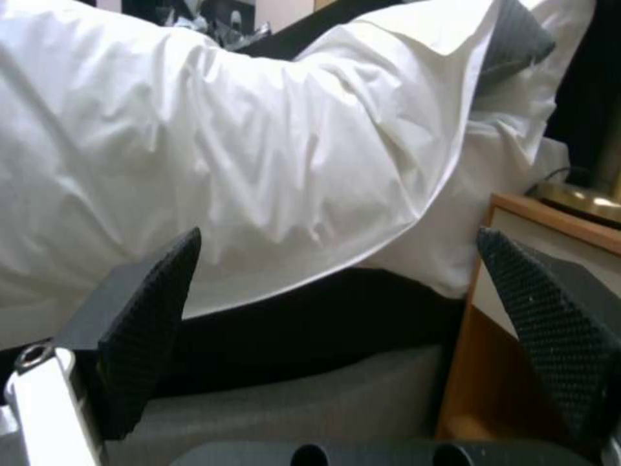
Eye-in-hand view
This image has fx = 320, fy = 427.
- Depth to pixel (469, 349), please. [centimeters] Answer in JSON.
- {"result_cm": 57.4}
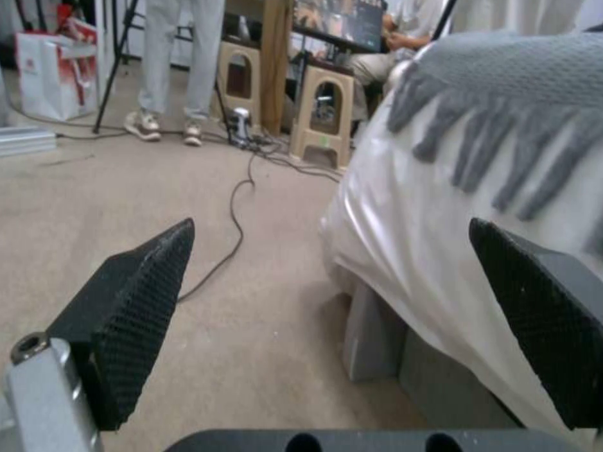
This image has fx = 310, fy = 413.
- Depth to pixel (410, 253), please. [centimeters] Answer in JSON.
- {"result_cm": 46.3}
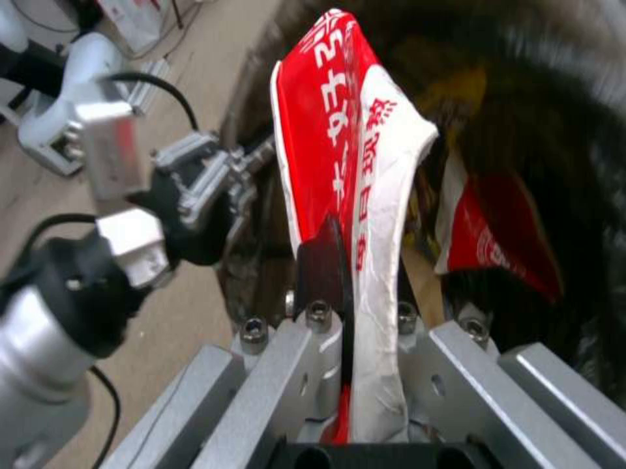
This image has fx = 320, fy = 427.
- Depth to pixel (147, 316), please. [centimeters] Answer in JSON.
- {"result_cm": 93.9}
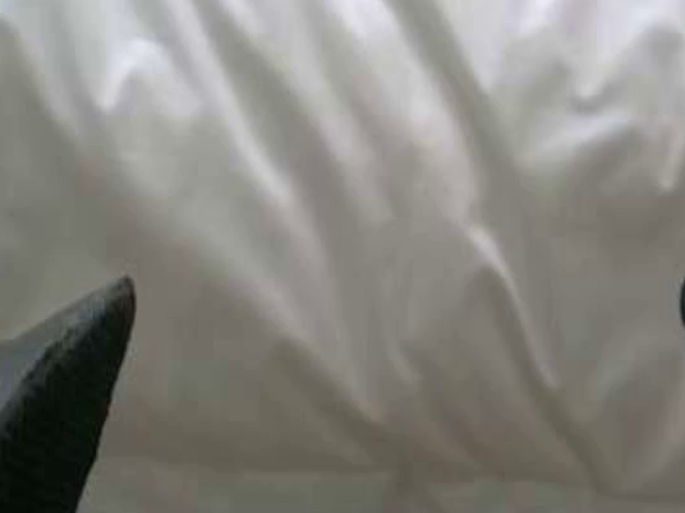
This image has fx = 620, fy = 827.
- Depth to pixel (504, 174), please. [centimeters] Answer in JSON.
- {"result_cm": 25.7}
